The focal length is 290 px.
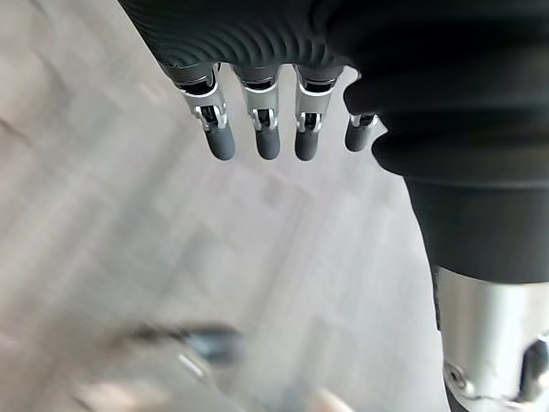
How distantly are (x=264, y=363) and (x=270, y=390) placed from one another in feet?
0.159

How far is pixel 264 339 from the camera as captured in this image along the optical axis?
57.8 cm

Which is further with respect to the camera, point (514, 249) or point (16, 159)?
point (16, 159)

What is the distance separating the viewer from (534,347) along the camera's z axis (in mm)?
60

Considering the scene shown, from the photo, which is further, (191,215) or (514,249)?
(191,215)

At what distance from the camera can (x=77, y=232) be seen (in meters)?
0.601

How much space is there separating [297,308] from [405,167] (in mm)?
589

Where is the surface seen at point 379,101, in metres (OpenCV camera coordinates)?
(0.023, -0.023, 0.063)

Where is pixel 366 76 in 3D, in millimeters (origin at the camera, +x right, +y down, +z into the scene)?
(21, -29, 64)

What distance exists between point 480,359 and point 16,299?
2.374 ft

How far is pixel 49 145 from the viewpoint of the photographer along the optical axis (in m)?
0.650

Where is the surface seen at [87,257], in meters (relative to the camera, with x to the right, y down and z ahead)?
(-0.365, 0.101, 0.588)

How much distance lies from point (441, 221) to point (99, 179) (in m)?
0.707

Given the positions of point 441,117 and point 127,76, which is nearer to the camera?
point 441,117

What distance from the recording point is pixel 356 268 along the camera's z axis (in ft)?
2.143

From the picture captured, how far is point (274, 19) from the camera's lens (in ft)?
0.225

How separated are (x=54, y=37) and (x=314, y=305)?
2.854 feet

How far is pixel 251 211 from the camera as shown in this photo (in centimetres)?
66.1

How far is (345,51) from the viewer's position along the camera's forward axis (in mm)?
64

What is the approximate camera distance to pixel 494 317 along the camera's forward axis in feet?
0.207

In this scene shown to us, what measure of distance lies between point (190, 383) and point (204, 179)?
1.446 ft
